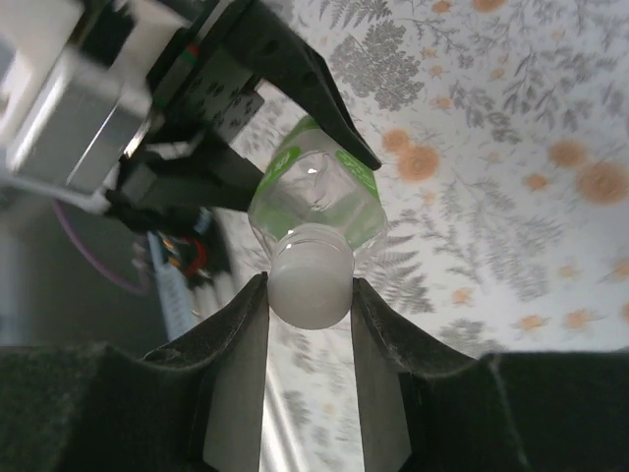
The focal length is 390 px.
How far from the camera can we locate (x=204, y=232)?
1.753 feet

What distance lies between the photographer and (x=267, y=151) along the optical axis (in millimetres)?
535

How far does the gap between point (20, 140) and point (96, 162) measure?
0.063 ft

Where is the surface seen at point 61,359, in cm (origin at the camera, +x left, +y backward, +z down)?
(2.3, -3.4, 1.1)

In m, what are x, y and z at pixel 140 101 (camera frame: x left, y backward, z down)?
(0.051, -0.111, -0.038)

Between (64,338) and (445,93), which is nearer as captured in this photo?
(445,93)

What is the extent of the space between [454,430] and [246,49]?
143mm

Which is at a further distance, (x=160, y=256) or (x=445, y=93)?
(x=160, y=256)

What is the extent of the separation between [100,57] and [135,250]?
20.91 inches

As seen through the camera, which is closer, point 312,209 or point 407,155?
point 312,209

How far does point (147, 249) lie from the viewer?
0.585m

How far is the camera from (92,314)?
0.596m

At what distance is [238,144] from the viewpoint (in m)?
0.565

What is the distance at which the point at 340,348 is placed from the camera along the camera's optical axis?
41.1 cm

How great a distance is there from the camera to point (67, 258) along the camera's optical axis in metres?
0.666

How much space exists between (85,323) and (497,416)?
684 mm

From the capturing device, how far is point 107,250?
2.046 feet

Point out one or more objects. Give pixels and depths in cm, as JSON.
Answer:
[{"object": "cap", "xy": [310, 284], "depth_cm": 14.0}]
